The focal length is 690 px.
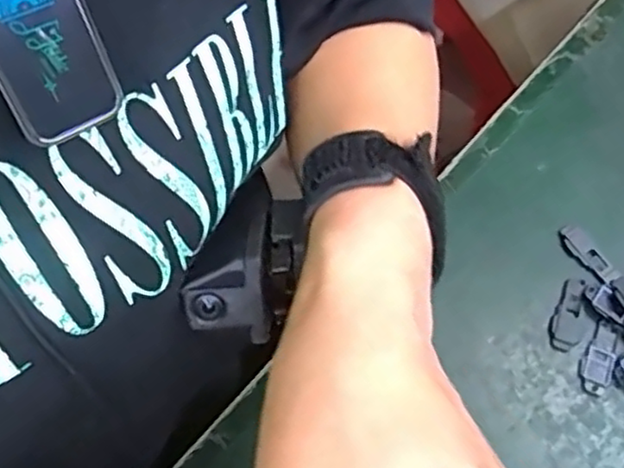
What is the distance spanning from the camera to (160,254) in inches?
8.71

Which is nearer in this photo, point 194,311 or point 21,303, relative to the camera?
point 21,303

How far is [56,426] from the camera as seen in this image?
0.799ft

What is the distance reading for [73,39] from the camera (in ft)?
0.57

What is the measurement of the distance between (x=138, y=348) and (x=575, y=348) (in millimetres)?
216

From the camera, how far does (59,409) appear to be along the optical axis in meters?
0.24

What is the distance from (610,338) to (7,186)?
28.4 centimetres

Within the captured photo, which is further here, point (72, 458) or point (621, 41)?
point (621, 41)

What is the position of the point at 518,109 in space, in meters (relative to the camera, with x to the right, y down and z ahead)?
(0.123, -0.074, 0.399)

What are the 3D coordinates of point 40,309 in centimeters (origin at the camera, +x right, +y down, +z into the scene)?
(-7.7, 2.2, 20.8)

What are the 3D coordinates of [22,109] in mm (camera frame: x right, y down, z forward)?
(-70, -31, 175)

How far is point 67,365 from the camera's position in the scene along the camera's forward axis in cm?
22.3

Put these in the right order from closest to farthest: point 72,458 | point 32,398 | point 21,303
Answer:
1. point 21,303
2. point 32,398
3. point 72,458

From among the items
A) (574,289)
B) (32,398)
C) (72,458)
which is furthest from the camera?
(574,289)

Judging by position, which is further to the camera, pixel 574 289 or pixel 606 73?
pixel 606 73

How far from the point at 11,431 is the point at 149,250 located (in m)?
0.07

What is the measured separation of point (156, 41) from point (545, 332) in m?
0.24

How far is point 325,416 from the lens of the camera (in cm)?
16.5

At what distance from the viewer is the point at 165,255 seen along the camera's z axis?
22.3cm

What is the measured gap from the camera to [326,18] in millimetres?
295

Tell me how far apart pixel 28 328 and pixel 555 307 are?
0.25m

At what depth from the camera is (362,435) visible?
0.16 meters
